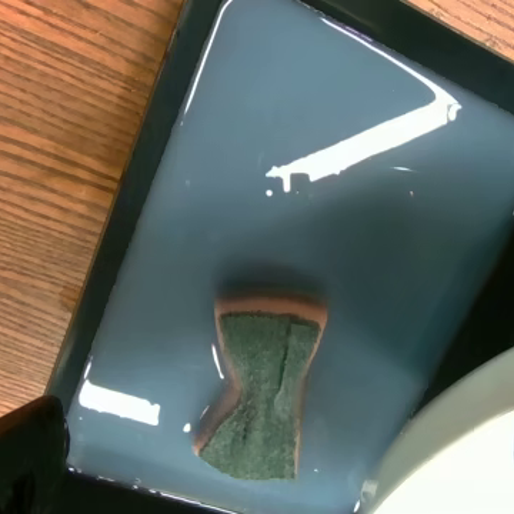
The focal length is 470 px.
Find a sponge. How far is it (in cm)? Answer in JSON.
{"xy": [270, 327], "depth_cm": 20.8}
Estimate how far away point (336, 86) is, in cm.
20.8
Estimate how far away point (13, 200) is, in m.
0.21
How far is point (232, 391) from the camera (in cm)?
23.1
